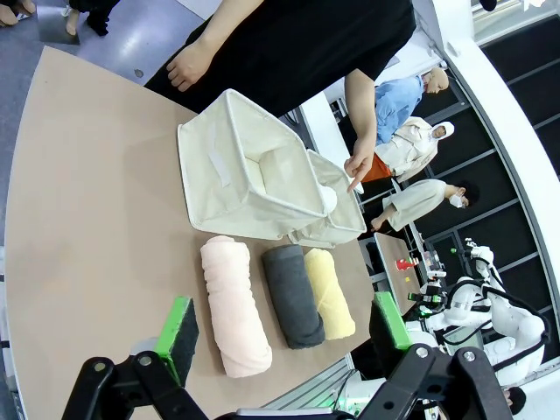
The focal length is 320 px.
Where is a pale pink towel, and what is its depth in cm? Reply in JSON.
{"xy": [241, 341], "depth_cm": 41.4}
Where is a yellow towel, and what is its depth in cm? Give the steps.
Location: (331, 304)
Opposite edges: (315, 248), (342, 337)
Span in the image = √((342 − 315)² + (337 − 248)²) = 93 px
Actual span ≈ 22.0 cm
Depth = focal length × actual span ÷ span in the image = 320 × 22.0 ÷ 93 = 75.7 cm
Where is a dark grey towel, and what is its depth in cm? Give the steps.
Location: (300, 319)
Opposite edges: (279, 247), (307, 347)
Span in the image = √((307 − 279)² + (347 − 247)²) = 104 px
Actual span ≈ 19.9 cm
Depth = focal length × actual span ÷ span in the image = 320 × 19.9 ÷ 104 = 61.2 cm
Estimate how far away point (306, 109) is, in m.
1.47
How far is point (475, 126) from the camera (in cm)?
361.6
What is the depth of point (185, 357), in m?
0.11
